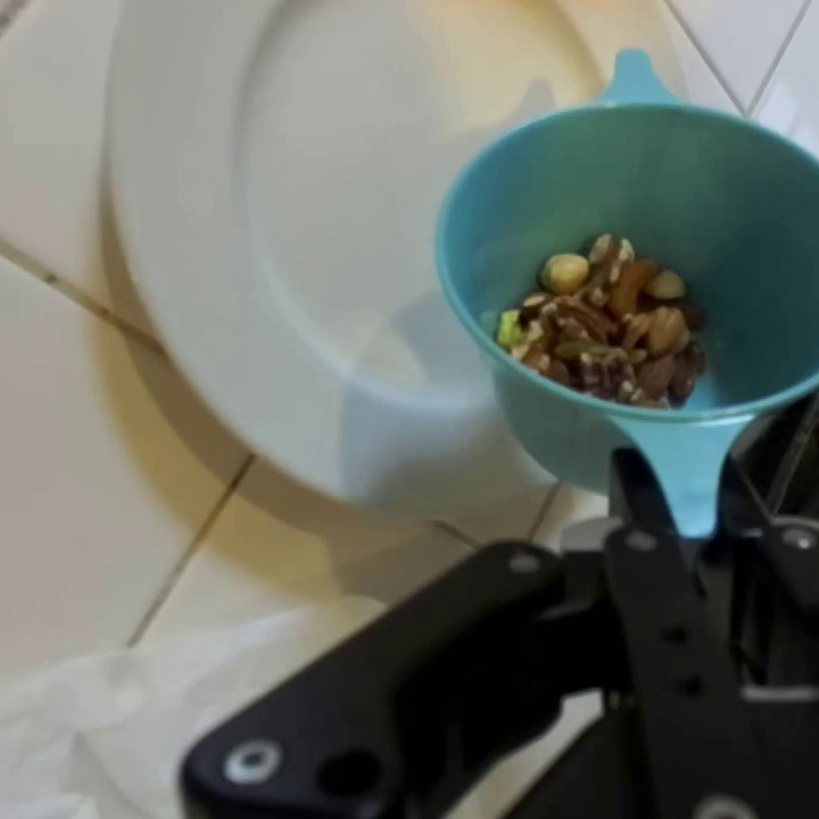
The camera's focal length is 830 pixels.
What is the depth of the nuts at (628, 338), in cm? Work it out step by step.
Actual size ≈ 5.1 cm
Opposite edges: (540, 278), (694, 383)
Size in the image = √((694 - 540)² + (383 - 278)²) = 186 px
Depth = focal length · actual size / size in the image = 830 · 5.1 / 186 = 22.8 cm
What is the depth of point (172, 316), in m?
0.216
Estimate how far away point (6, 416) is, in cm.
21.4
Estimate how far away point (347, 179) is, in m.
0.257
